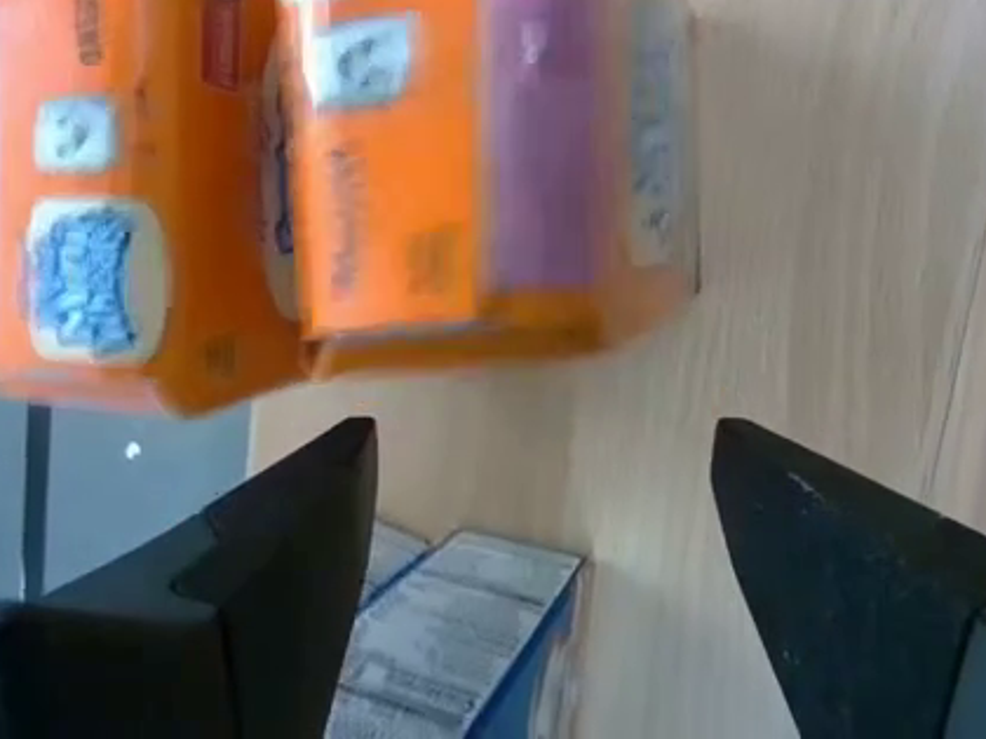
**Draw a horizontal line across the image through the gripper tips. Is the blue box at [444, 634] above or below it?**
below

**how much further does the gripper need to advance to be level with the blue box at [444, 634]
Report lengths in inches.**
1.4

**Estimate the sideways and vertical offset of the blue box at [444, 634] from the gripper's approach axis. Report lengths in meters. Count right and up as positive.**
(-0.019, -0.065)

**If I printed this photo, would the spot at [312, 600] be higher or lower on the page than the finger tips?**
lower

